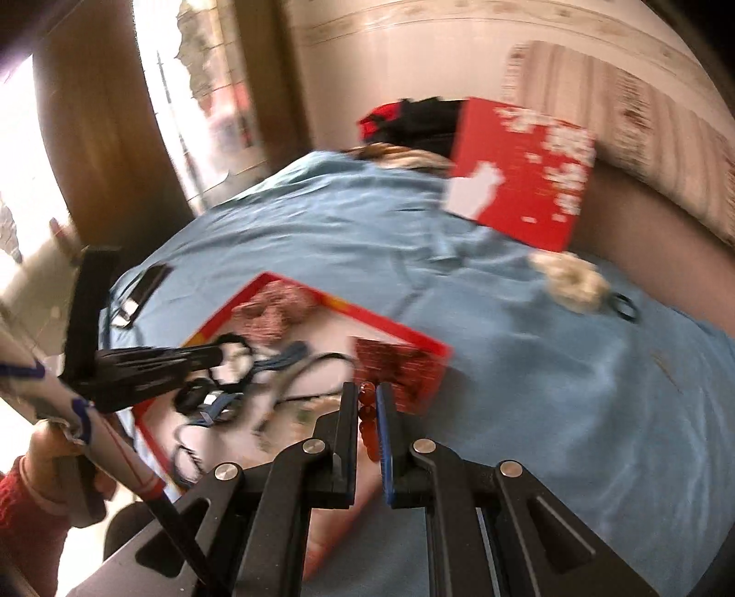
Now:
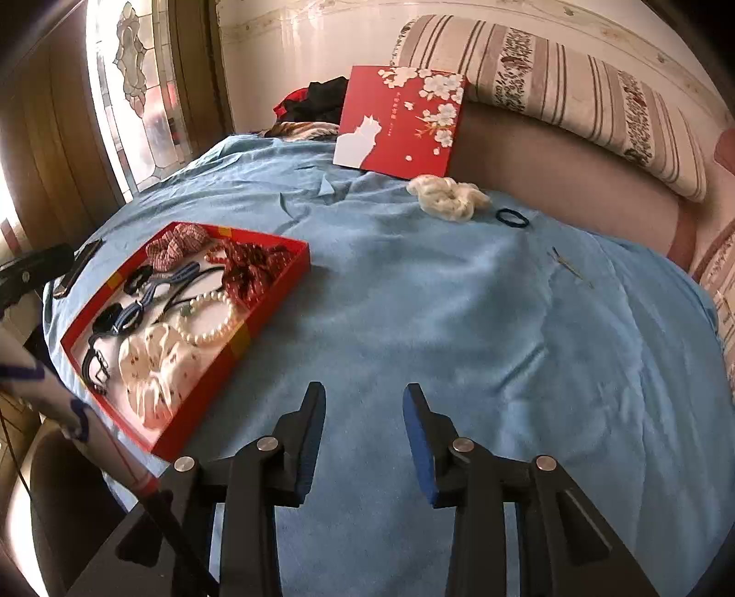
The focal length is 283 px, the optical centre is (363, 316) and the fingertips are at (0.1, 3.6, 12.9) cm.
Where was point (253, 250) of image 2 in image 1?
[388, 356]
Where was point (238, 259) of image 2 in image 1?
[372, 366]
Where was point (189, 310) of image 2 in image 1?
[306, 415]
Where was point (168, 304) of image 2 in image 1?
[278, 400]
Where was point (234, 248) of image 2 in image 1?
[365, 349]
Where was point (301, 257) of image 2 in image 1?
[441, 364]
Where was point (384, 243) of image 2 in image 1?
[522, 346]
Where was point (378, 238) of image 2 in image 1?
[515, 338]
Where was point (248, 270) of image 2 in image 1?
[385, 383]
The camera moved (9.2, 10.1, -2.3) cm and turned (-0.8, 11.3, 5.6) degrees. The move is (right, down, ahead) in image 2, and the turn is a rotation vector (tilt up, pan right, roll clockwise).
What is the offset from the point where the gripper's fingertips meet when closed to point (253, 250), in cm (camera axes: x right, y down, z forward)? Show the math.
Same point in image 1: (388, 356)
Lens distortion: small
With the camera's turn undone = (388, 356) rotated by (0.8, -11.3, -5.6) degrees = (336, 352)
Shift in y = 352 − 250 = 102 px
Pixels from centre = 352 − 316 = 36 px
Depth = (focal length × move down − pixels from centre × move ahead) / shift = (283 × 10.1 − 36 × (-2.3)) / 102 = (2858.3 − (-82.8)) / 102 = 2941.1 / 102 = 28.8 cm
Right of the camera ≈ -12.1 cm
Down from the camera ≈ -7.2 cm
Offset = (right, down, depth) − fingertips = (-12.1, -7.2, 28.8) − (0.1, 3.6, 12.9) = (-12.2, -10.8, 15.9) cm
Between the fingers? no
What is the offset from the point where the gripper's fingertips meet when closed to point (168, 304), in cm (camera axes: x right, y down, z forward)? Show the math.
Same point in image 1: (278, 400)
Lens distortion: too large to triangulate
Depth by eye ≈ 26.2 cm
Right of the camera ≈ -21.8 cm
Down from the camera ≈ -1.4 cm
Offset = (right, down, depth) − fingertips = (-21.8, -1.4, 26.2) − (0.1, 3.6, 12.9) = (-21.9, -5.0, 13.3) cm
Between the fingers? no
